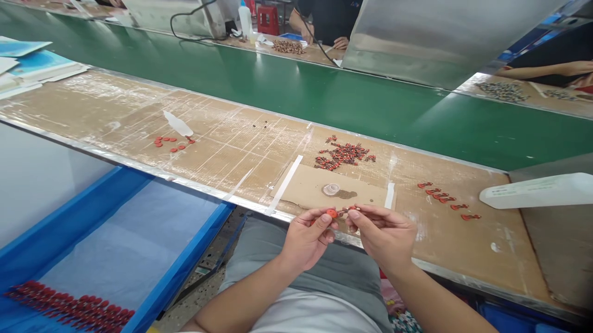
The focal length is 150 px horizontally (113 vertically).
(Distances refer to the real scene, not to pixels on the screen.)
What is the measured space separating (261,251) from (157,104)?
0.768 metres

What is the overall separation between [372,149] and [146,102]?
0.840 m

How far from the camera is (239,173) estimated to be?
0.397 meters

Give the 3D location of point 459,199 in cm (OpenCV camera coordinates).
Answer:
(46.1, 10.7, 40.1)

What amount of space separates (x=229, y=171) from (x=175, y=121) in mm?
240

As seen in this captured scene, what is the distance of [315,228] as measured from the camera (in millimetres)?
230

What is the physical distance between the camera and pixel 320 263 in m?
0.381

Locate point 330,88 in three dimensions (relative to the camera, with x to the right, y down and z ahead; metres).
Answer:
(0.204, -0.585, 0.785)

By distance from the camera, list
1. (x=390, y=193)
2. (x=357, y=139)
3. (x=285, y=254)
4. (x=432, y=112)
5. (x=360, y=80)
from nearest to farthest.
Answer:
(x=285, y=254) → (x=390, y=193) → (x=357, y=139) → (x=432, y=112) → (x=360, y=80)

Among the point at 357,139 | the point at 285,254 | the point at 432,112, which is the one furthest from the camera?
the point at 432,112

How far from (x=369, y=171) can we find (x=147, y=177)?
34.15 inches

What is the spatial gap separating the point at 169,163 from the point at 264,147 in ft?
0.894

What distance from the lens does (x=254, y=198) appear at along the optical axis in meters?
0.361

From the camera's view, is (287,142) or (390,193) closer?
(390,193)

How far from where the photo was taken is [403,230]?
198 millimetres

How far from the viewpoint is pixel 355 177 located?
1.337 feet

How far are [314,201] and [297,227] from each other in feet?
0.380

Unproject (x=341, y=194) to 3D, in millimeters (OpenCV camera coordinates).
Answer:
(125, 82, 368)

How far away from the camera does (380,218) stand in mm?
221

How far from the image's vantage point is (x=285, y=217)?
341 millimetres

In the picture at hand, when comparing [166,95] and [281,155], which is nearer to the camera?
[281,155]

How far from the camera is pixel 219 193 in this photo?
1.206 ft

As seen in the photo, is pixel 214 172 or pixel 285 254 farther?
pixel 214 172
